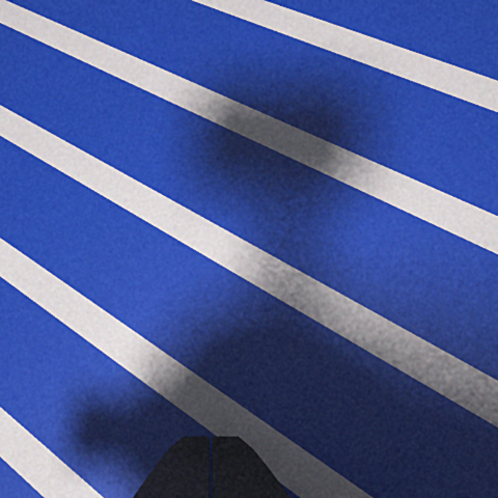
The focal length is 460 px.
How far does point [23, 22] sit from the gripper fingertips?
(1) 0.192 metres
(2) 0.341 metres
(1)
